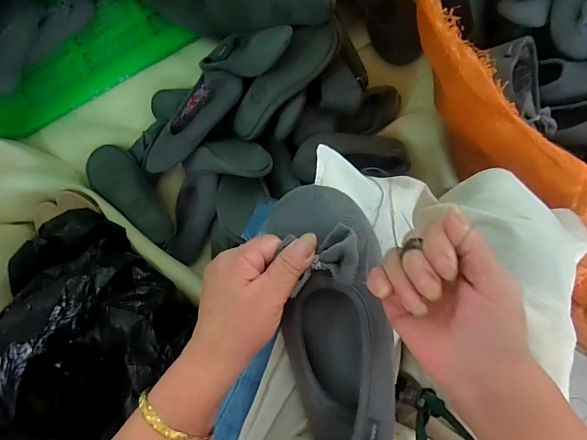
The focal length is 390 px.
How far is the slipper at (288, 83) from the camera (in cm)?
68.6
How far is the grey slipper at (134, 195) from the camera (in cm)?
78.4
